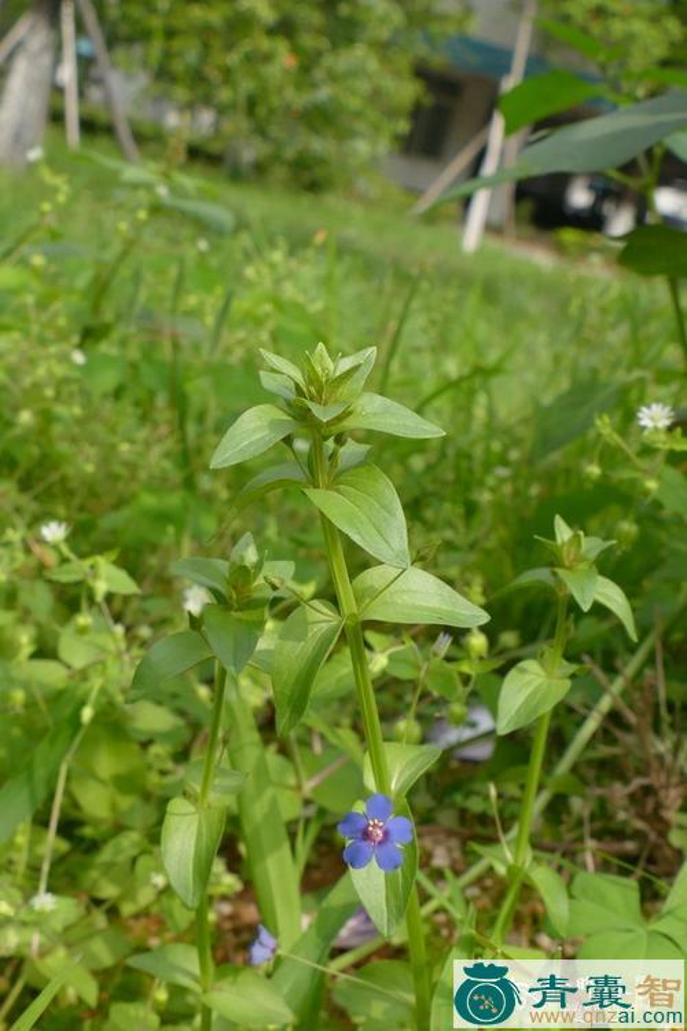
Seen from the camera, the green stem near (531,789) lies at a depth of 11.0 inches.
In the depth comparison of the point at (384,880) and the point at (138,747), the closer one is the point at (384,880).
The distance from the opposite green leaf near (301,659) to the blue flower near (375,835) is 1.1 inches.
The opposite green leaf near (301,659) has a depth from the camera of 9.8 inches.
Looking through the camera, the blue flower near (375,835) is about 9.8 inches away.
